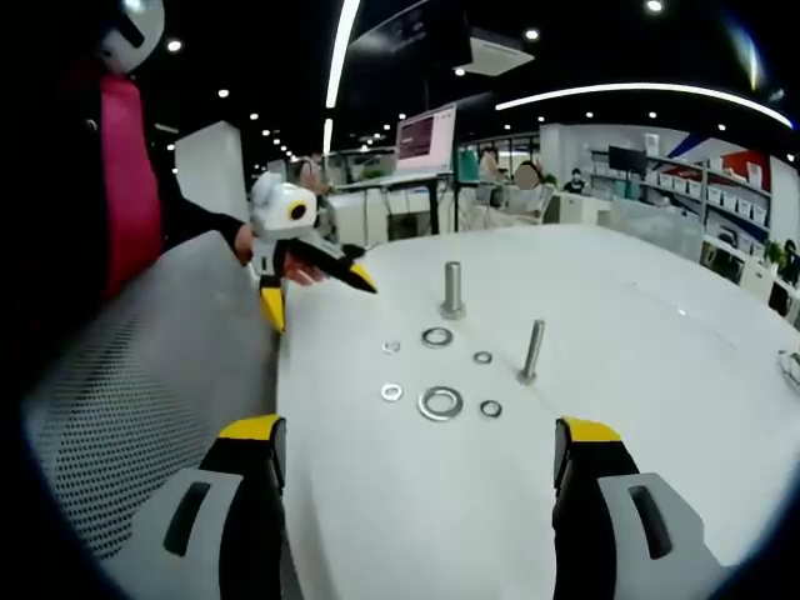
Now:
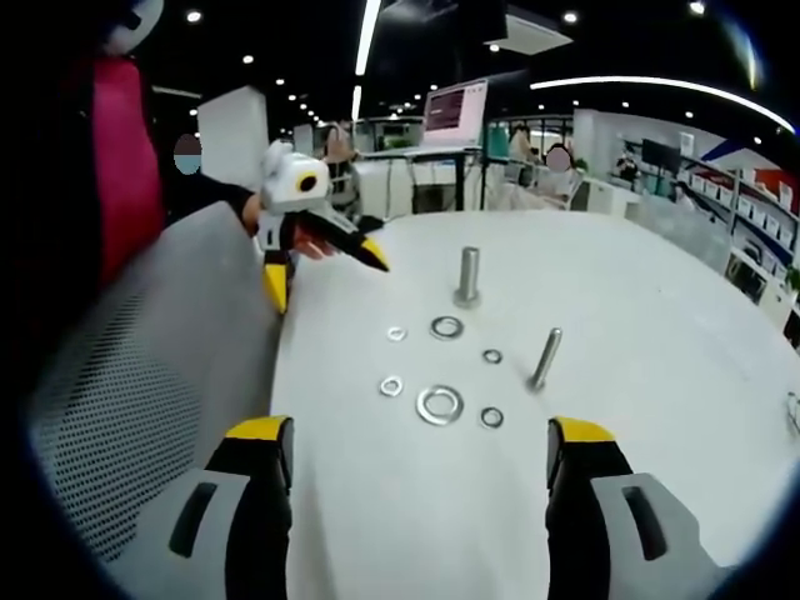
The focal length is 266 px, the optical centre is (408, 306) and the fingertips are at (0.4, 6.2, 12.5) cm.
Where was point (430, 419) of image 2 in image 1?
[431, 416]
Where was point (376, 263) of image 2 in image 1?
[364, 285]
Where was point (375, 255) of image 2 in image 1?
[363, 278]
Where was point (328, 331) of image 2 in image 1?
[324, 349]
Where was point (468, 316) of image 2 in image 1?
[455, 326]
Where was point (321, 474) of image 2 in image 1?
[318, 478]
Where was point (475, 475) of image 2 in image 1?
[482, 461]
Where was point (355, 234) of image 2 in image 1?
[343, 259]
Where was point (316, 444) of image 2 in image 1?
[313, 449]
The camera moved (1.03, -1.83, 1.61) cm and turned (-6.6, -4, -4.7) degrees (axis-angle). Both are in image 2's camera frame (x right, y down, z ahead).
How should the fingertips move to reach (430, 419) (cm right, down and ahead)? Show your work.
Match in image 1: (431, 416)
Lens distortion: small
Corrected for the turn = (431, 416) rotated by (6.6, 4, 4.7) degrees = (441, 384)
Parallax in y = 384 - 419 = -35 px
Pixels from centre = 384 - 306 = 78 px
Depth = (focal length * move down - pixels from centre * move ahead) / parallax = (266 * (-1.83) - 78 * 1.61) / (-35) = (-486.78 - 125.58) / (-35) = -612.36 / (-35) = 17.5 cm
Right of the camera ≈ 1.5 cm
Down from the camera ≈ 8.0 cm
Offset = (right, down, depth) - fingertips = (1.5, 8.0, 17.5) - (0.4, 6.2, 12.5) = (1.1, 1.8, 5.0) cm
Between the fingers? no
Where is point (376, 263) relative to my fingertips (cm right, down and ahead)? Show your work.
Match in image 1: (364, 285)
Lens distortion: too large to triangulate
Depth ≈ 33.4 cm
Right of the camera = (x - centre x) * depth / focal length = (376 - 408) * 33.4 / 266 = -4.0 cm
Down from the camera = (y - centre y) * depth / focal length = (263 - 306) * 33.4 / 266 = -5.4 cm
Offset = (right, down, depth) - fingertips = (-4.0, -5.4, 33.4) - (0.4, 6.2, 12.5) = (-4.4, -11.6, 20.9) cm
Between the fingers? no
